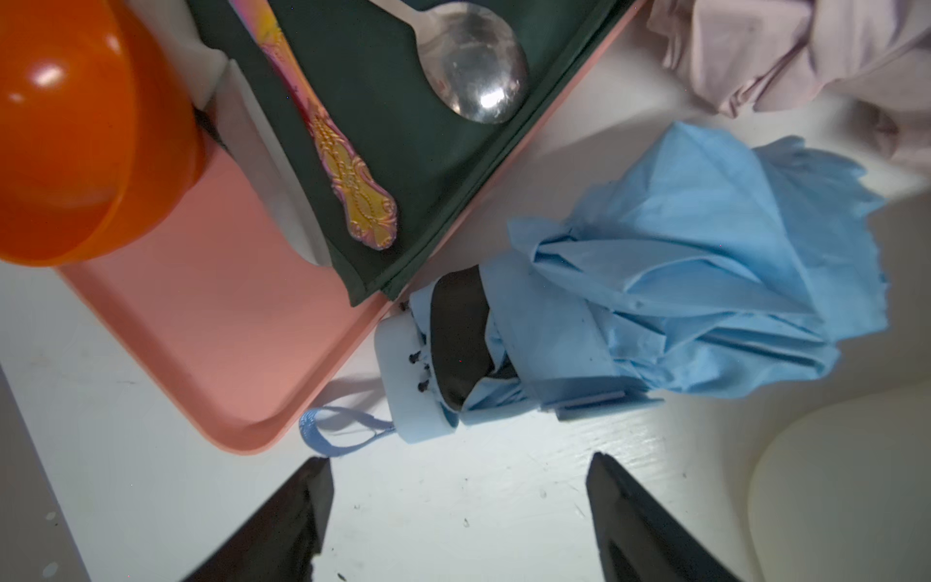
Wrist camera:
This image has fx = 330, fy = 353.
**Question:** Which way and how far, horizontally and vertically, to line the fingers up with the orange bowl seen at (75,125)?
a: 17.6 cm to the right / 8.2 cm down
b: 17.6 cm to the left / 8.2 cm down
c: 17.6 cm to the right / 8.2 cm up
d: 17.6 cm to the left / 8.2 cm up
**Answer:** d: 17.6 cm to the left / 8.2 cm up

**Question:** What is the current distance between the fingertips and the salmon tray seen at (200,327)?
a: 17.5 cm
b: 27.3 cm
c: 42.5 cm
**Answer:** a: 17.5 cm

**Question:** How far must you still advance to be level with the orange bowl seen at (75,125)?
a: 4.8 cm
b: 21.6 cm
c: 46.0 cm
d: 10.1 cm
**Answer:** d: 10.1 cm

